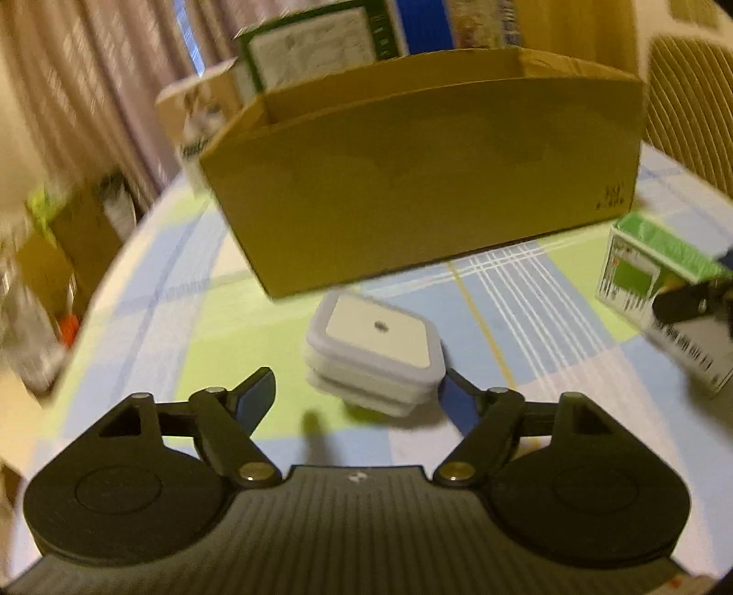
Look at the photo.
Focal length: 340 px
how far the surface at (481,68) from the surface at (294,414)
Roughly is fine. 41 cm
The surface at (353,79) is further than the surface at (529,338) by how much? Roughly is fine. 15 cm
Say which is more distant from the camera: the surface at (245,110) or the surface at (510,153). the surface at (245,110)
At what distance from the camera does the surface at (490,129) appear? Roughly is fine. 19 cm
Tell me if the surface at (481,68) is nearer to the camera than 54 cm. yes
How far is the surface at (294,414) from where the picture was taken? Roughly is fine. 19 cm
